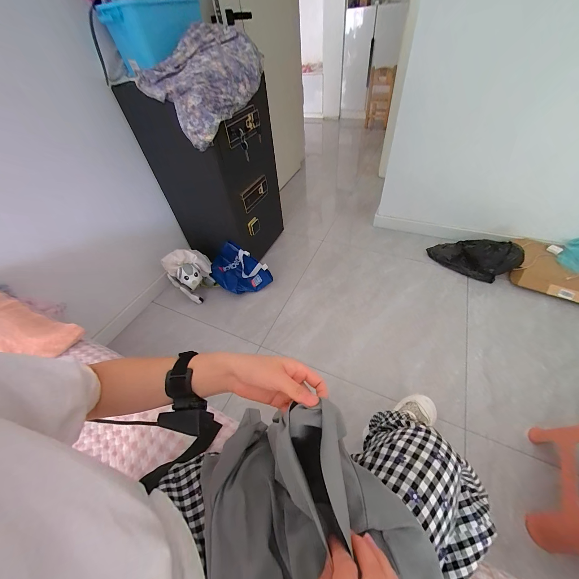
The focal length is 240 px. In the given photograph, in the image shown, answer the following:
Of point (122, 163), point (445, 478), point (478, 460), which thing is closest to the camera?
point (445, 478)

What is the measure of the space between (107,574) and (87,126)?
141.6 centimetres

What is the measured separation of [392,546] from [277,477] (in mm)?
151

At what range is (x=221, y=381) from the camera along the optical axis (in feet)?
1.044

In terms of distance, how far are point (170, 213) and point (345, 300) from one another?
1057 millimetres

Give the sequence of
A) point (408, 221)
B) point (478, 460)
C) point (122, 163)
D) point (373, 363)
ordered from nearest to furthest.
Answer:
1. point (478, 460)
2. point (373, 363)
3. point (122, 163)
4. point (408, 221)

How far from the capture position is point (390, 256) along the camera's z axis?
4.816ft

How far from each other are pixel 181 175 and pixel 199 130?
1.260 ft

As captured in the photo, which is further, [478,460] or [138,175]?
[138,175]

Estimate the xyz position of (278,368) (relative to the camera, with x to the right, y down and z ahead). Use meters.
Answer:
(-0.014, 0.100, 0.308)

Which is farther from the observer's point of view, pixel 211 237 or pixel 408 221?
pixel 408 221

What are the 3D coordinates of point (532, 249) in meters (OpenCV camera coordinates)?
(1.263, -0.207, 1.266)

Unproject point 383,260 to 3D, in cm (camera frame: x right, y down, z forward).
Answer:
(56.3, -17.6, 145.4)

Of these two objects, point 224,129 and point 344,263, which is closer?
point 224,129

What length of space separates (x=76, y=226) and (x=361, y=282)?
62.92 inches

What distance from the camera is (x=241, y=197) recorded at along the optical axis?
115.5cm

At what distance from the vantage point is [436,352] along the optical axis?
102.1cm

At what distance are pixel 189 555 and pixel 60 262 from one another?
1.661 metres

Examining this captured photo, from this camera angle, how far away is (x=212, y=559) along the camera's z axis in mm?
266

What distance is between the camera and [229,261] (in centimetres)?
132.5

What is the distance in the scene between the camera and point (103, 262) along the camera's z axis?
4.710ft

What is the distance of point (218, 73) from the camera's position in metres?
0.823

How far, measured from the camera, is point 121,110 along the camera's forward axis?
929mm
